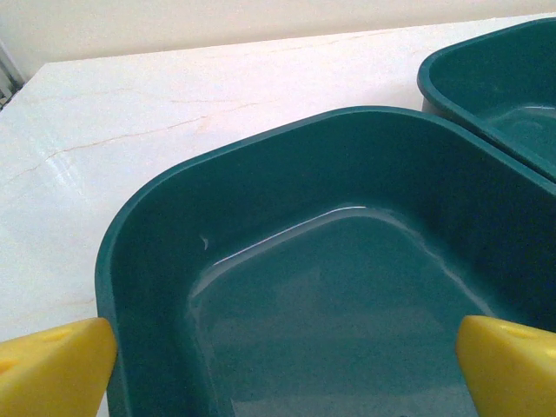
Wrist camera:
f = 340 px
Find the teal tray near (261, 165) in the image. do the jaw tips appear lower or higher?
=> Lower.
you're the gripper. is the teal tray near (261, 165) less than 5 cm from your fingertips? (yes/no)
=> No.
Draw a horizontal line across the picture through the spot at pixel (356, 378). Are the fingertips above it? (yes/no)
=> Yes.
